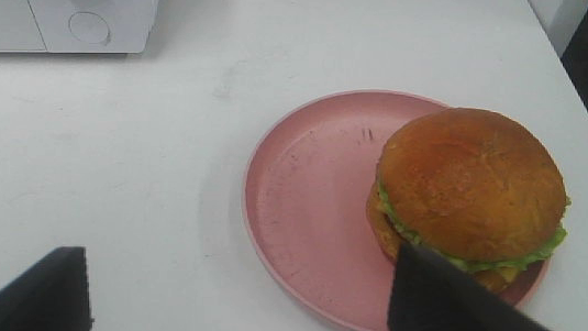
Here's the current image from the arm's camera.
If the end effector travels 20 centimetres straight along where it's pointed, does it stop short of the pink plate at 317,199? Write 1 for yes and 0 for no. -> 1
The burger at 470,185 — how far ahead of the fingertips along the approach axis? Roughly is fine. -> 18 centimetres.
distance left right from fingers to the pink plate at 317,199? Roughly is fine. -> 7 centimetres to the right.
